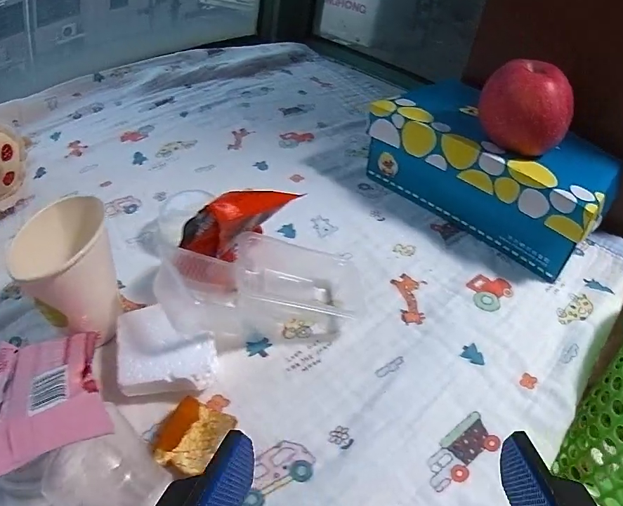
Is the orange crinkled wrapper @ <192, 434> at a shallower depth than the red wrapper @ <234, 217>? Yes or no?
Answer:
Yes.
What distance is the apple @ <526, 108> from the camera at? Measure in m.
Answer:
~0.300 meters.
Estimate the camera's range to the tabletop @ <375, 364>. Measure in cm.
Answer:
~27.4 centimeters.
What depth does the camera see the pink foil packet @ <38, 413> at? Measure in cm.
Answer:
~15.6 centimeters.
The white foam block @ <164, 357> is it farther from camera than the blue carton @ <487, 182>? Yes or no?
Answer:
No.
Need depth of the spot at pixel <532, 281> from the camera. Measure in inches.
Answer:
~13.4 inches.
